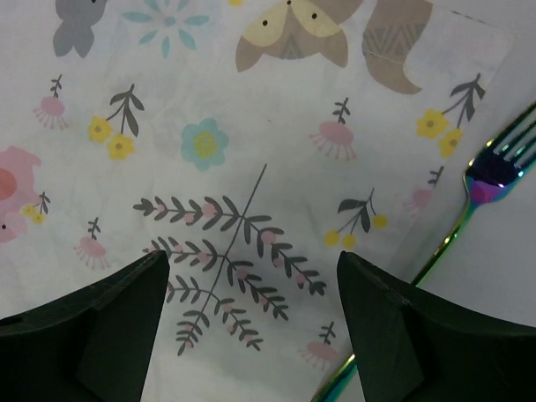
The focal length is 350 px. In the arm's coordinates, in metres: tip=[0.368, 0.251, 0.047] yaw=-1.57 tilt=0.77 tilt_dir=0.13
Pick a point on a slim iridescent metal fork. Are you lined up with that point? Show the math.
Slim iridescent metal fork: at (480, 187)
Spot straight below the gripper: (261, 241)
Error right in the image ≈ 0.110 m
Error up in the image ≈ 0.030 m
Image right, in the arm's axes = (cos(yaw), sin(yaw)) = (cos(-1.57), sin(-1.57)) = (0.001, -1.000)
Image up, in the arm's axes = (-sin(yaw), cos(yaw)) = (1.000, 0.001)
Move = error right · image right + error up · image up = 0.110 · (0.001, -1.000) + 0.030 · (1.000, 0.001) = (0.030, -0.110) m
New position = tip + move = (0.368, 0.251) + (0.030, -0.110) = (0.398, 0.141) m
Distance to move = √(0.030² + (-0.110)²) = 0.114 m
Lined up (within 0.02 m)? 0.114 ≥ 0.02, so no
